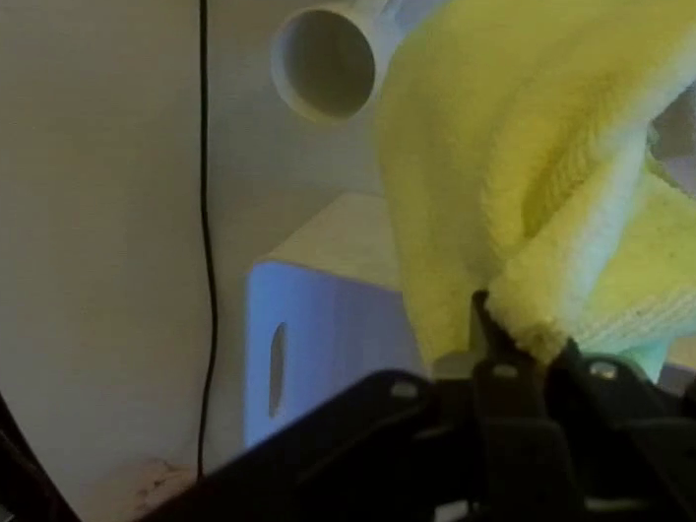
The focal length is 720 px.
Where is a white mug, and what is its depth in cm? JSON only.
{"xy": [337, 39], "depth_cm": 55.1}
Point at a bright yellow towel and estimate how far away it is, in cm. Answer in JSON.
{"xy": [538, 74], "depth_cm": 16.3}
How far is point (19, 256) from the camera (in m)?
0.840
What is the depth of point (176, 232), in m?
0.748
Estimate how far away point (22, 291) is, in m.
0.866
